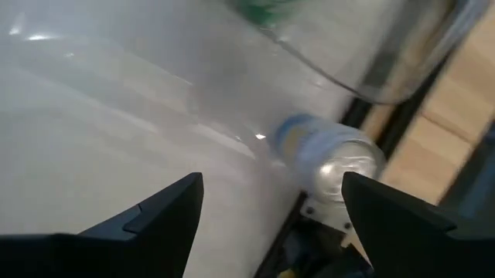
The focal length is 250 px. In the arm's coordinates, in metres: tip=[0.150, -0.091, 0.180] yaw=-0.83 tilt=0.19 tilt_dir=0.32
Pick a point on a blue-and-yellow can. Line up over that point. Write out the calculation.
Blue-and-yellow can: pixel (329, 158)
Going straight down, the gripper lands at: (248, 124)
Offset right in the image ≈ 0.055 m
Offset up in the image ≈ -0.011 m
Image right, in the arm's axes = (cos(yaw), sin(yaw)) = (cos(-0.83), sin(-0.83)) = (0.675, -0.738)
Image up, in the arm's axes = (-sin(yaw), cos(yaw)) = (0.738, 0.675)
Move = offset right * image right + offset up * image up = 0.055 * (0.675, -0.738) + (-0.011) * (0.738, 0.675) = (0.029, -0.048) m
New position = tip + move = (0.150, -0.091) + (0.029, -0.048) = (0.179, -0.139) m
Distance to move = sqrt(0.029^2 + (-0.048)^2) = 0.056 m
Lined up already (within 0.02 m)? 0.056 >= 0.02, so no
